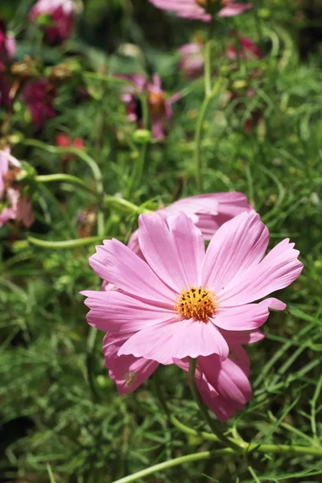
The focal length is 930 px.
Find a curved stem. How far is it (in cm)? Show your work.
Location: (200, 130)
Opposite edges: (200, 191), (204, 68)
Size in pixels = sqrt((204 - 200)^2 + (191 - 68)^2) = 123 px
True size: about 5.4 cm
Depth = focal length * true size / size in pixels = 930 * 5.4 / 123 = 40.8 cm
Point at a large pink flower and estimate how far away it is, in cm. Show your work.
Location: (189, 286)
Opposite edges: (91, 308), (299, 262)
Size in pixels = sqrt((299 - 91)^2 + (308 - 262)^2) = 213 px
True size: about 7.4 cm
Depth = focal length * true size / size in pixels = 930 * 7.4 / 213 = 32.3 cm
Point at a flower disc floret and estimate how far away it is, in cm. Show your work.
Location: (196, 303)
Opposite edges: (175, 304), (217, 302)
Size in pixels = sqrt((217 - 175)^2 + (304 - 302)^2) = 42 px
True size: about 1.5 cm
Depth = focal length * true size / size in pixels = 930 * 1.5 / 42 = 33.2 cm
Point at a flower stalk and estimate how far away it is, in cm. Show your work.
Location: (205, 410)
Opposite edges: (190, 358), (235, 450)
Size in pixels = sqrt((235 - 190)^2 + (450 - 358)^2) = 102 px
True size: about 3.6 cm
Depth = focal length * true size / size in pixels = 930 * 3.6 / 102 = 32.8 cm
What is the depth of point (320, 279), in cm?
42.6
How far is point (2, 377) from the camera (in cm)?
53.4
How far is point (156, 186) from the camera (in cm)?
50.7
